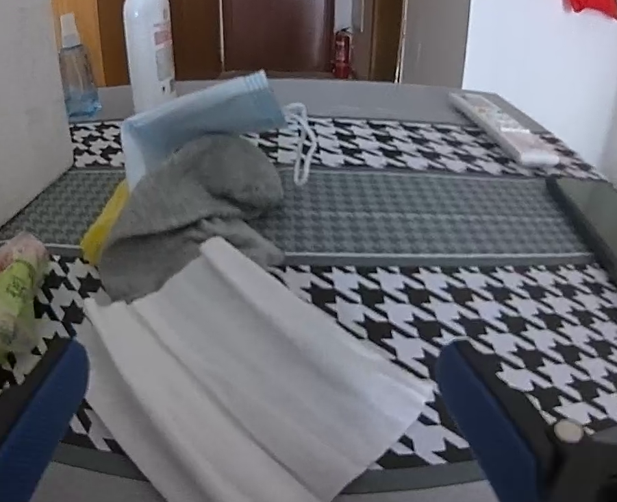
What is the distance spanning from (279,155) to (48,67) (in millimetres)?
204

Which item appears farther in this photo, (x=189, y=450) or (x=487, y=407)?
(x=189, y=450)

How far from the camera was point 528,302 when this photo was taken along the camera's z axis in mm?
207

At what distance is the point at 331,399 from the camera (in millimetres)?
151

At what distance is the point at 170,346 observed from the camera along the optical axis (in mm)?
159

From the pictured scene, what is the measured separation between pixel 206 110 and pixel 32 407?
0.190m

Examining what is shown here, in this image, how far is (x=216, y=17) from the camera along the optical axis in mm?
3147

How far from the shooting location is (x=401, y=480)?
0.431 ft

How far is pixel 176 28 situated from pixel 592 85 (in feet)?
7.088

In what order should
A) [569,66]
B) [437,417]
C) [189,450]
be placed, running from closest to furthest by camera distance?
1. [189,450]
2. [437,417]
3. [569,66]

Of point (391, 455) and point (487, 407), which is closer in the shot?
point (487, 407)

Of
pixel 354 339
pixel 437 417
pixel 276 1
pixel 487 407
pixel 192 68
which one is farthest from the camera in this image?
pixel 276 1

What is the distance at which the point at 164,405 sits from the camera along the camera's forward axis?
0.444ft

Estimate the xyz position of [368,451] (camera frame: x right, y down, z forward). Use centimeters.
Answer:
(2.3, 7.3, 14.0)

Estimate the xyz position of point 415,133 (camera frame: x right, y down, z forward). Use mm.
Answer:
(109, -115, 401)

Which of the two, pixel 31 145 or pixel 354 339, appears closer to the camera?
pixel 354 339

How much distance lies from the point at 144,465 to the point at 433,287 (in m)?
0.162

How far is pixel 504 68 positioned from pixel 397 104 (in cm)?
103.6

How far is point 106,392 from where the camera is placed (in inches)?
5.77

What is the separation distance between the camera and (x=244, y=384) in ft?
0.499

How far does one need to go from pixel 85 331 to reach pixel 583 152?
5.861 ft

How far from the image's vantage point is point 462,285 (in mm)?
218

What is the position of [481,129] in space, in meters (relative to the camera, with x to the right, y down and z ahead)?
(0.193, -0.129, 0.423)
